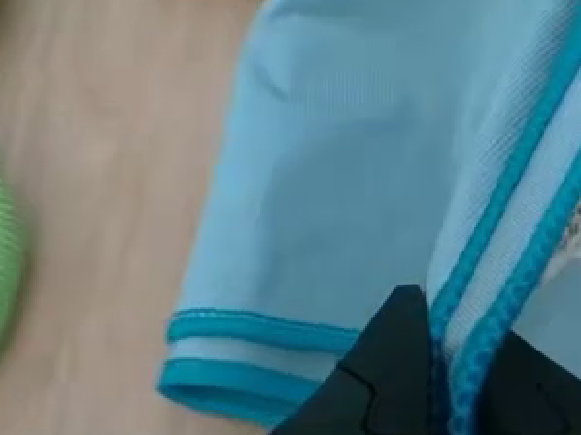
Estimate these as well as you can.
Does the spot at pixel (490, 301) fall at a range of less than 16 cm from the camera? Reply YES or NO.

YES

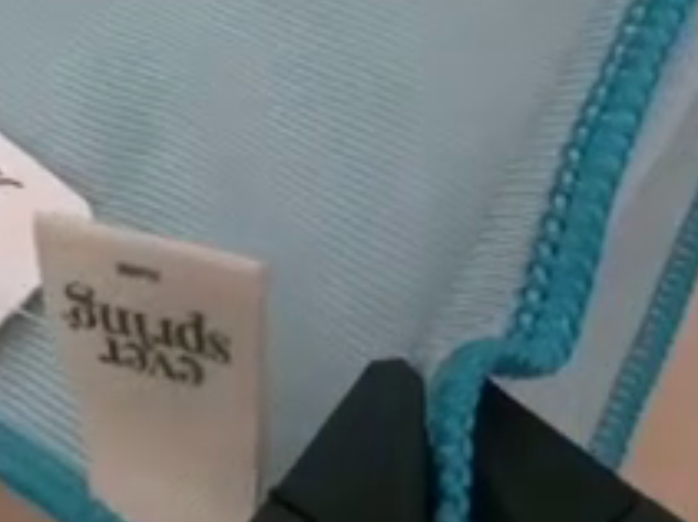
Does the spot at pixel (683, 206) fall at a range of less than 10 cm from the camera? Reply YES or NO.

NO

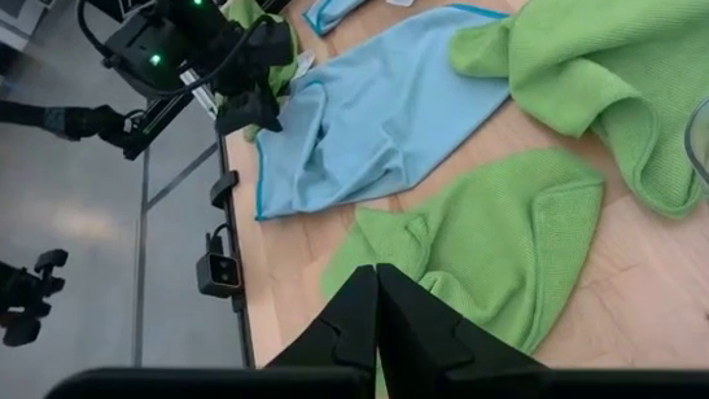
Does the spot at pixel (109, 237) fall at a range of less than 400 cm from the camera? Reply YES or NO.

YES

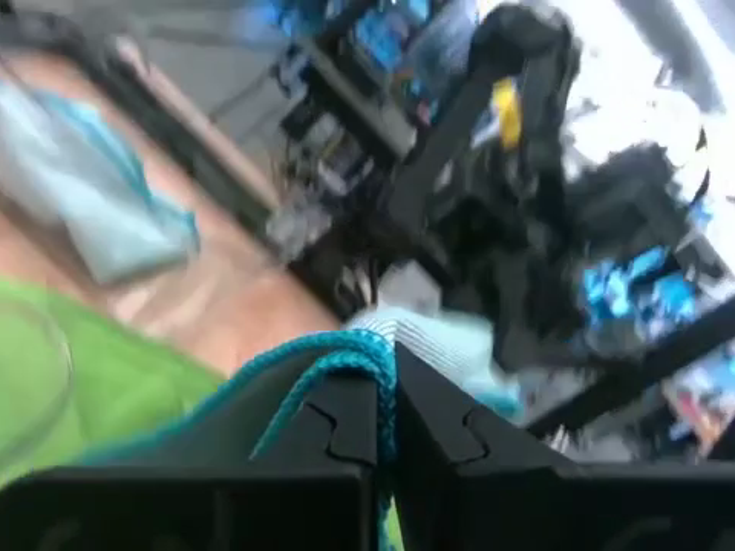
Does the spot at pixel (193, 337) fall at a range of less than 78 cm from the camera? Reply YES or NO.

YES

